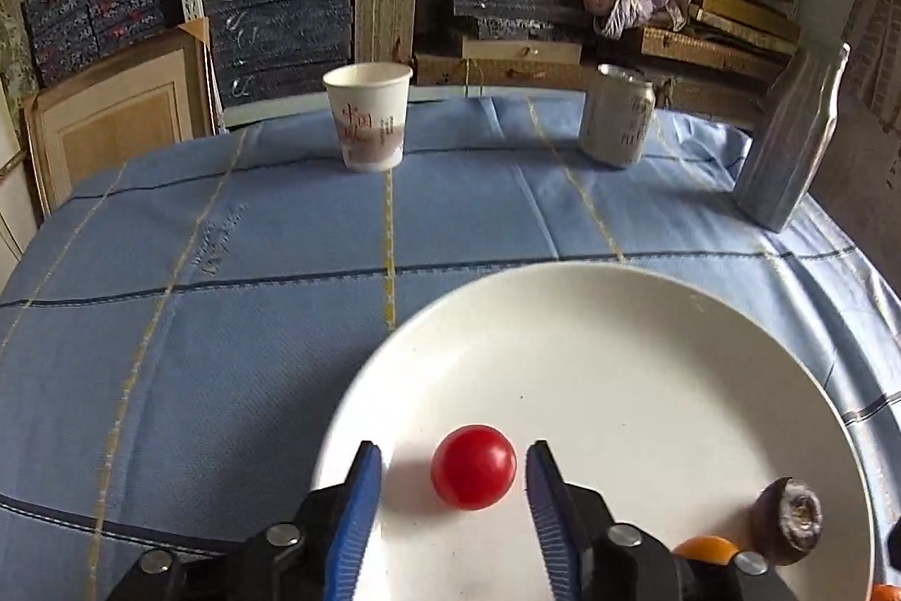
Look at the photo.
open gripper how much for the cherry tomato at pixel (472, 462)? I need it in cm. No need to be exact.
Around 3 centimeters across.
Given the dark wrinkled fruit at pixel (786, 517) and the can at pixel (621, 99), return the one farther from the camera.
The can, by depth.
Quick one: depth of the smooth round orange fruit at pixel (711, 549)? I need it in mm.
The depth is 126 millimeters.
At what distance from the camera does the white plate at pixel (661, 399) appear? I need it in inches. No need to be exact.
Somewhere near 8 inches.
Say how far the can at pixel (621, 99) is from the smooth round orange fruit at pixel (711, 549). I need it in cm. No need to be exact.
Straight line: 35 centimeters.
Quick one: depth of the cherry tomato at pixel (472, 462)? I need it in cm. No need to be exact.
It's roughly 15 centimeters from the lens.
